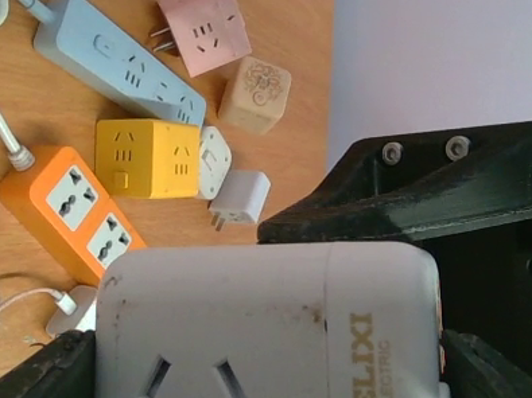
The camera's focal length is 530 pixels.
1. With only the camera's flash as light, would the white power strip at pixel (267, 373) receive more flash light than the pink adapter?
Yes.
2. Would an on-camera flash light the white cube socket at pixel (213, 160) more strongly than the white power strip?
No.
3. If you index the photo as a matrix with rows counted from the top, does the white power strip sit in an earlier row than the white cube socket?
No.
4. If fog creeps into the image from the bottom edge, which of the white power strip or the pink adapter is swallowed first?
The white power strip.
